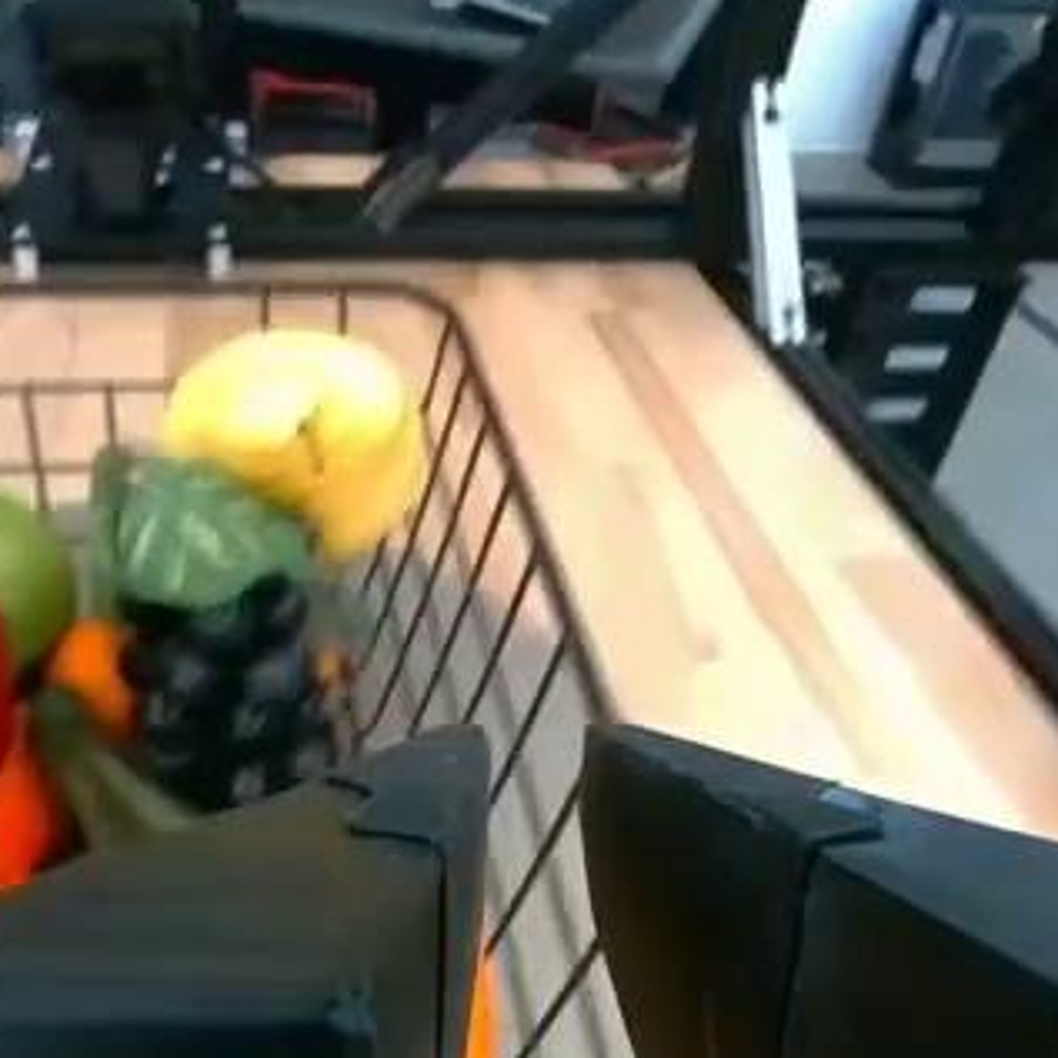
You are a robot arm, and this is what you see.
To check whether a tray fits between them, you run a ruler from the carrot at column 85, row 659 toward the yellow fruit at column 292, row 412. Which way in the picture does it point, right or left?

right

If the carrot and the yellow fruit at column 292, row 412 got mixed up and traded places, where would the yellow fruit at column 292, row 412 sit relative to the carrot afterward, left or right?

left

